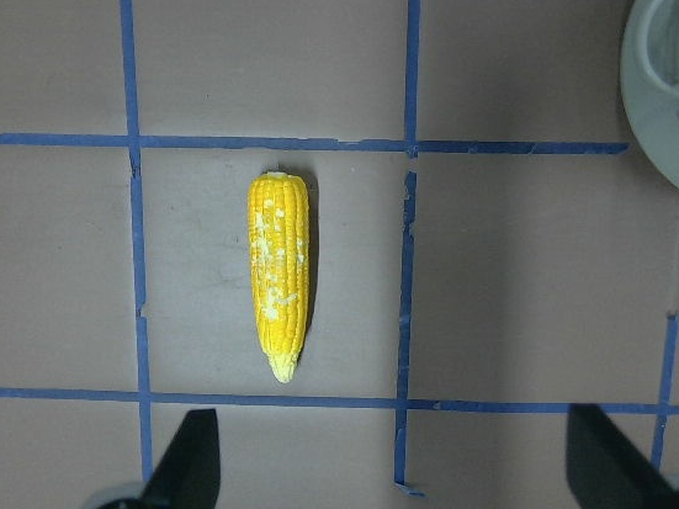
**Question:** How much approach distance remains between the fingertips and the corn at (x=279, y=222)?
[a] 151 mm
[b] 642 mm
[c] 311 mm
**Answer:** [c] 311 mm

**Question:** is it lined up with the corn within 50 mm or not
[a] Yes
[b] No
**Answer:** [b] No

